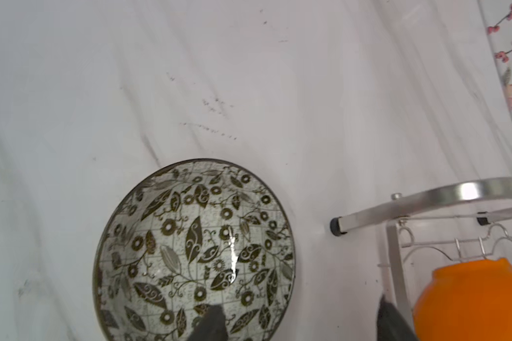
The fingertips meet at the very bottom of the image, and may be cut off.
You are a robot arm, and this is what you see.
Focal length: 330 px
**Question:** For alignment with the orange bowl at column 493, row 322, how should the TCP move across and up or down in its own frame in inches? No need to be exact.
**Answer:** right: 5 in / down: 4 in

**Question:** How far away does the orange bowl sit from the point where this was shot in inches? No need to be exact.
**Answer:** about 8 in

